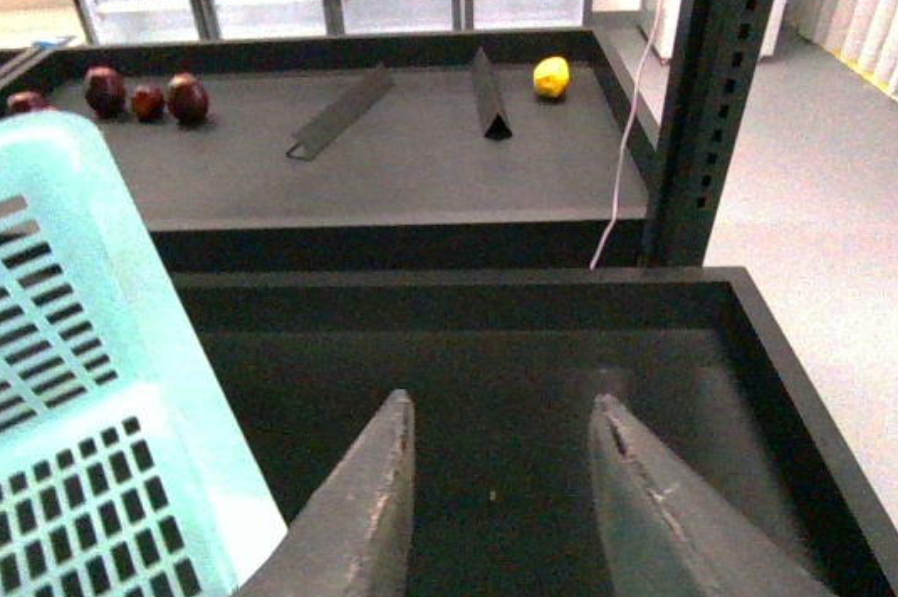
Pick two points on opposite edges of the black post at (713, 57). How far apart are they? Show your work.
True size ≈ 7.5 cm
Edge pixels: (675, 47), (754, 68)
Apparent size = √((754 − 675)² + (68 − 47)²) = 82 px
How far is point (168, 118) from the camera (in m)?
1.251
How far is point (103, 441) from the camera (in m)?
0.385
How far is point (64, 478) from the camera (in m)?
0.370
